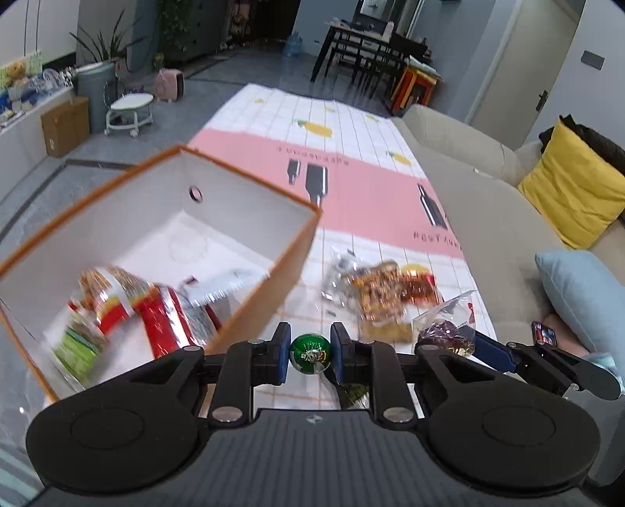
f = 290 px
- Does this frame include the grey bin? Answer yes or no.
- Yes
- Would the point at 466,46 be farther from the viewpoint than the point at 271,93? Answer yes or no.
- Yes
- Could you estimate how far the white round stool is from the camera, in millimetres?
- It's roughly 1137 millimeters from the lens.
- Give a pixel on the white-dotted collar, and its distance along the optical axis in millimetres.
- I don't see any white-dotted collar in this image.
- depth from camera for the beige sofa near 488,211
Use millimetres.
- I'd estimate 701 millimeters.
- Estimate how far from the lens the point at 498,245 is. Use millimetres.
- Depth: 596 millimeters.
